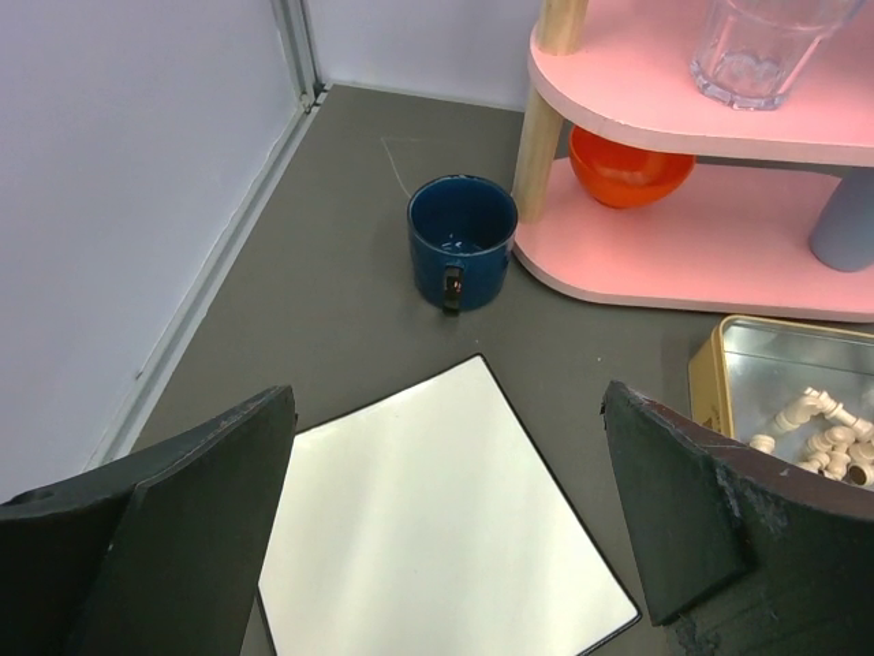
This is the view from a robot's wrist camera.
the dark blue mug distance along gripper axis:
299 mm
fingertips to the white sheet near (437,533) along approach axis:
47 mm
TCP lateral offset to the white sheet:
6 mm to the left
the silver tin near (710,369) distance (gripper tips):
327 mm
the dark blue mug offset from gripper (L/R):
13 mm to the right
